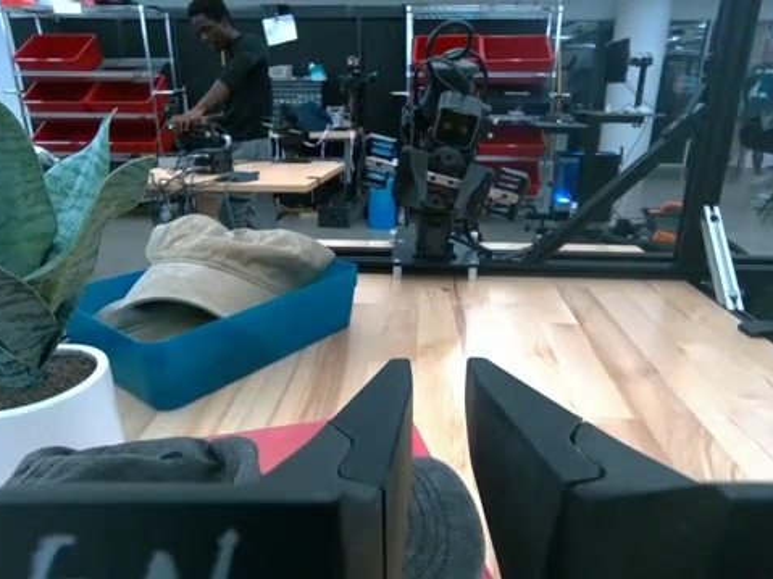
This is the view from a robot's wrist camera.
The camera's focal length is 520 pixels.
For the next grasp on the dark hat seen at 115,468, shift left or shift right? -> left
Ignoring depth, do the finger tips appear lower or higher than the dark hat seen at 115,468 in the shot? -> higher
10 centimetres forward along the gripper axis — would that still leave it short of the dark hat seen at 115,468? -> no
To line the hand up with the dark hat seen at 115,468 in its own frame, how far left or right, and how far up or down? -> left by 12.2 centimetres; down by 8.1 centimetres
